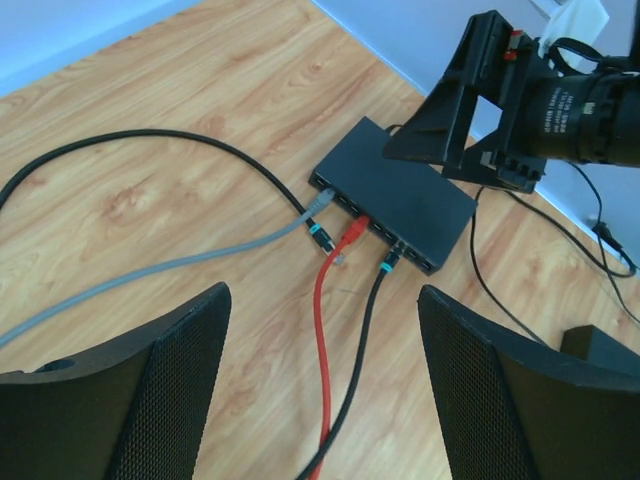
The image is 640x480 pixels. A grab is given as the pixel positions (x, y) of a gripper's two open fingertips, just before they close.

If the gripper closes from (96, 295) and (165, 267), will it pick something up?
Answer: No

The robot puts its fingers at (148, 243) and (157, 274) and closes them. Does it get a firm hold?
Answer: No

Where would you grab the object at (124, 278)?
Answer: [[118, 268], [130, 301]]

